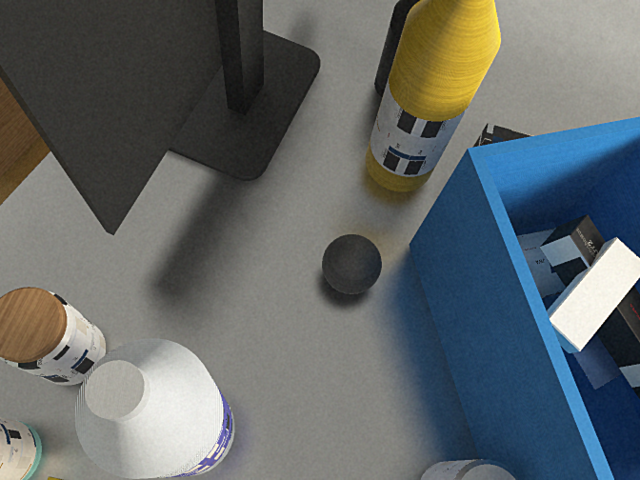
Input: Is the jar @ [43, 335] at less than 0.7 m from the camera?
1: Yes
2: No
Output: 1
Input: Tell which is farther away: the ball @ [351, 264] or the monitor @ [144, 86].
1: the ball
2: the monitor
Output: 1
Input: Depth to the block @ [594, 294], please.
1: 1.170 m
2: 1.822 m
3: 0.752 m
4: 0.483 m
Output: 4
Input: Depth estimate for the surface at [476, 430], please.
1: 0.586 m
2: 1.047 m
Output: 1
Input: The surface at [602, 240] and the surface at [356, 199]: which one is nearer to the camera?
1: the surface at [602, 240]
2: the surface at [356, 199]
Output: 1
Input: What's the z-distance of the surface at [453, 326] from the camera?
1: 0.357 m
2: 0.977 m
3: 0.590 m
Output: 3
